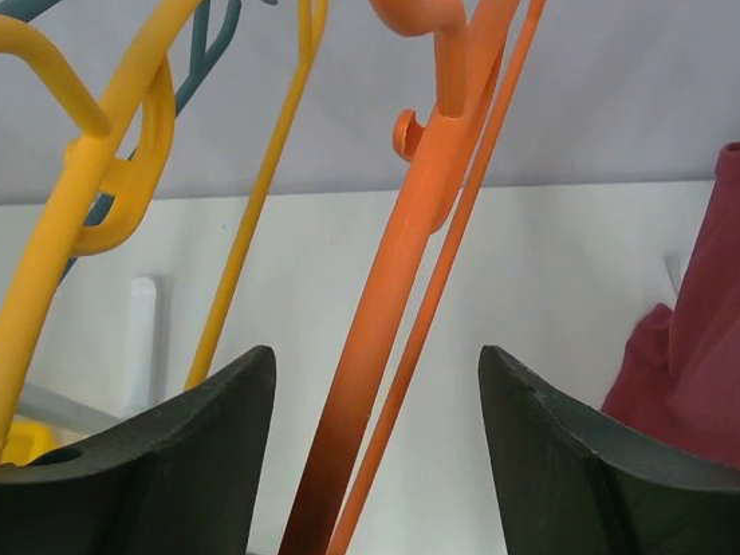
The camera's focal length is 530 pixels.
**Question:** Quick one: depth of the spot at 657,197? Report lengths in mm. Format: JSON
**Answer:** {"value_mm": 656}

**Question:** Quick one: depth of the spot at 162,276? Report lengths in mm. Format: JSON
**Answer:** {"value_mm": 649}

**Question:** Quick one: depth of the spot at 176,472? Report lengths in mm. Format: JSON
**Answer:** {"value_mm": 78}

